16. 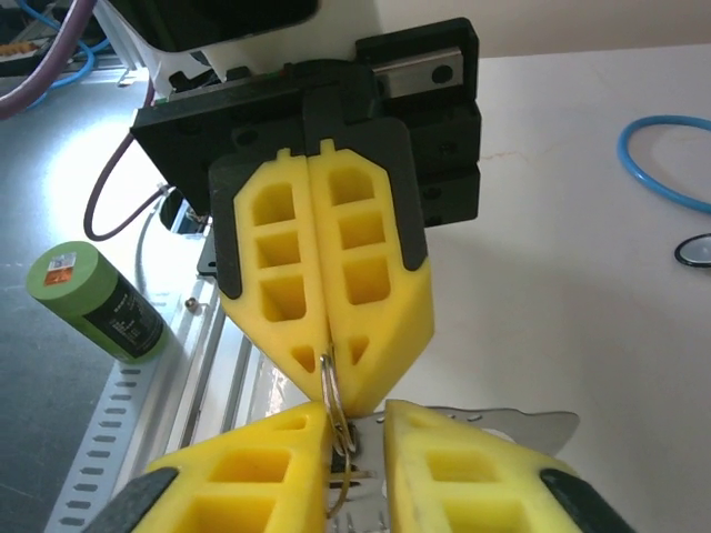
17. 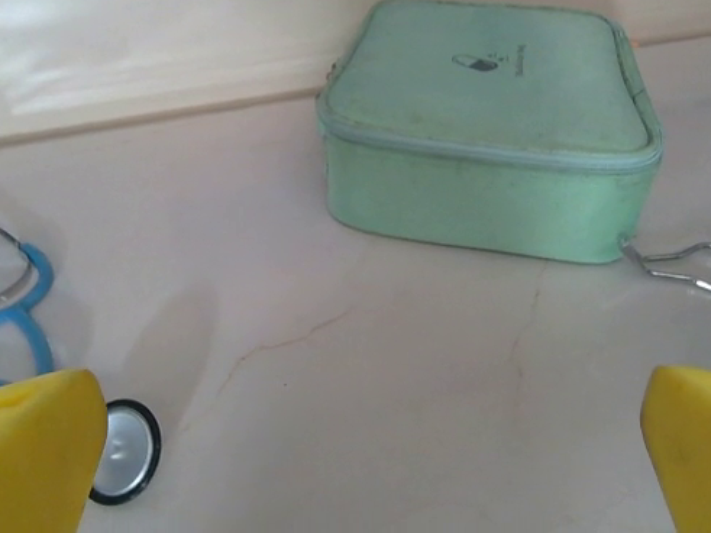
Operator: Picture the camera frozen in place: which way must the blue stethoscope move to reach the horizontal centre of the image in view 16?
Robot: left
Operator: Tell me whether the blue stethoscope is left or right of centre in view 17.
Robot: left
